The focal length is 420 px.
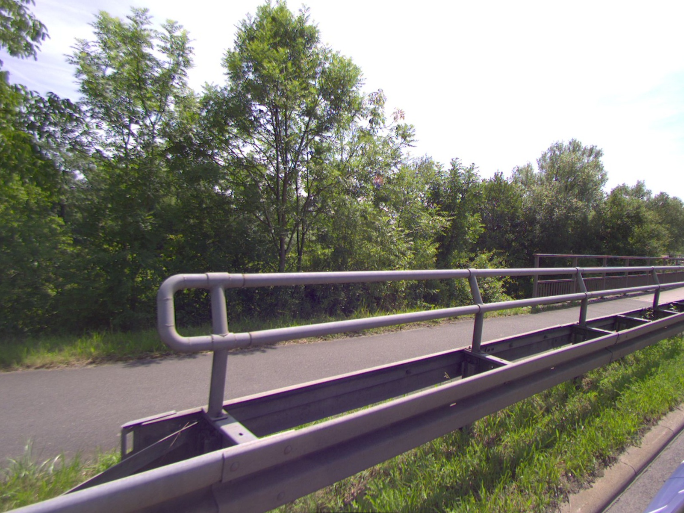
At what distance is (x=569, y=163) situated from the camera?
3710 centimetres

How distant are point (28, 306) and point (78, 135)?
110 inches

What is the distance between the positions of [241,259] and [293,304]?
53.2 inches

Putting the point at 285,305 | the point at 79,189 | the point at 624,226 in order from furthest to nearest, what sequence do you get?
the point at 624,226 → the point at 285,305 → the point at 79,189

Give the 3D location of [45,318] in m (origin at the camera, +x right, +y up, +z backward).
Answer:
(-4.49, -0.90, -6.61)

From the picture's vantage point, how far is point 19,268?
598cm

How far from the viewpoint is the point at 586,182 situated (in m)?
35.7

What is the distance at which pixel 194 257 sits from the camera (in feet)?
25.3

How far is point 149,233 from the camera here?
21.9 ft

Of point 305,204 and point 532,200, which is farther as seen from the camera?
point 532,200

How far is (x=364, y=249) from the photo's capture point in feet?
29.4

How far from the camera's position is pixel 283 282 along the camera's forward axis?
9572mm

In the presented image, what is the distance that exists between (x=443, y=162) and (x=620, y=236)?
30211 millimetres

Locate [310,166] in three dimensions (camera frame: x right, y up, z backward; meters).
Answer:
(-0.67, 1.85, -9.03)

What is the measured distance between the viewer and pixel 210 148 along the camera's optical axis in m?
8.39

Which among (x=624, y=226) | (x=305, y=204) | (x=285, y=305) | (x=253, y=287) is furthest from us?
(x=624, y=226)

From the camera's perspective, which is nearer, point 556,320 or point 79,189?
point 79,189

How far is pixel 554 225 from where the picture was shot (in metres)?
37.9

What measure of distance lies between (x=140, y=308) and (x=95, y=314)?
0.61 metres

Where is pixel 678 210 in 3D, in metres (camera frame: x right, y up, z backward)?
(52.11, 6.86, -63.94)

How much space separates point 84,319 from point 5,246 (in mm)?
1647

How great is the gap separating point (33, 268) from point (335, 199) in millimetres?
5452

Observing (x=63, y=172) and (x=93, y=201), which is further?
(x=63, y=172)
